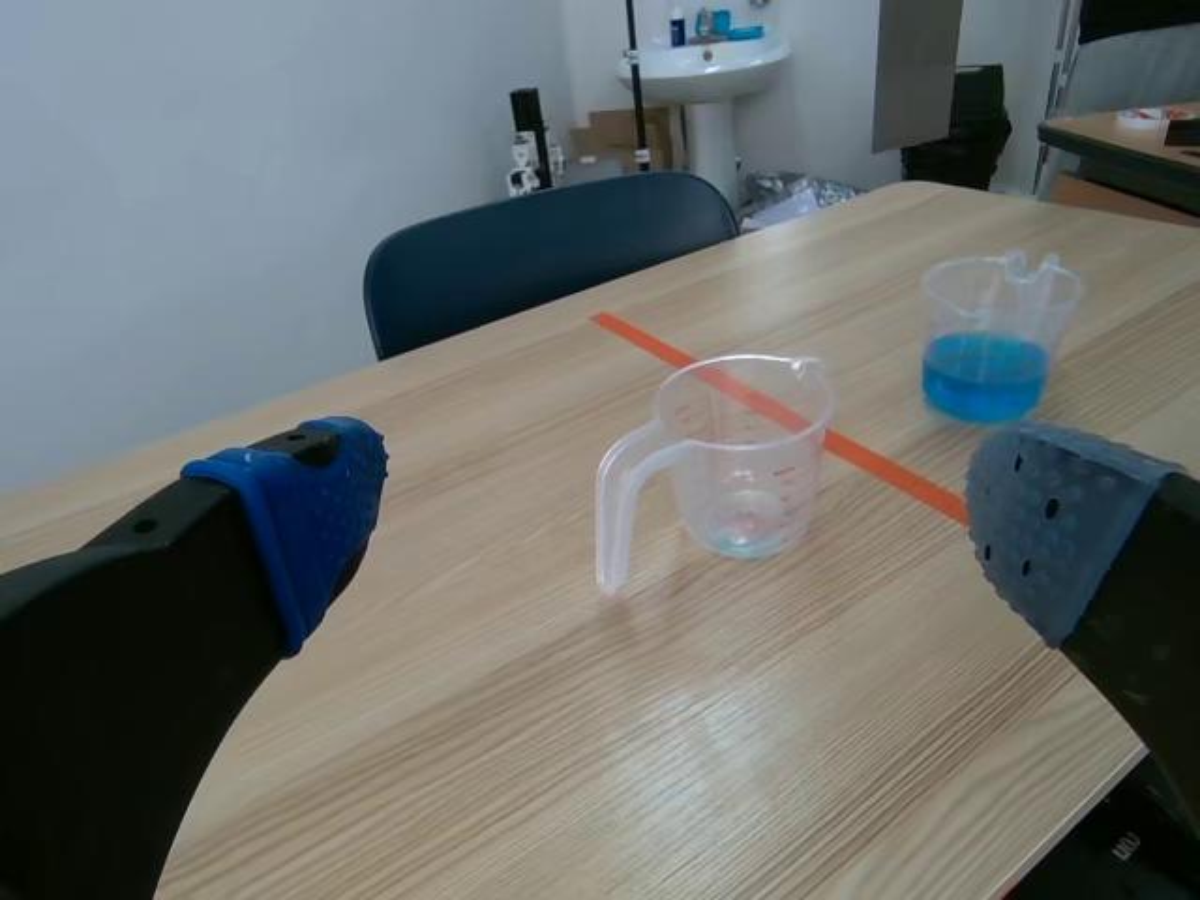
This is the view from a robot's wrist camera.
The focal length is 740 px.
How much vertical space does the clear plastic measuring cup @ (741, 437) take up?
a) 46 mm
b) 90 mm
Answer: b
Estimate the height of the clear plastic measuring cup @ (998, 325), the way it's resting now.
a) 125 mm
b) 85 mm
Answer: b
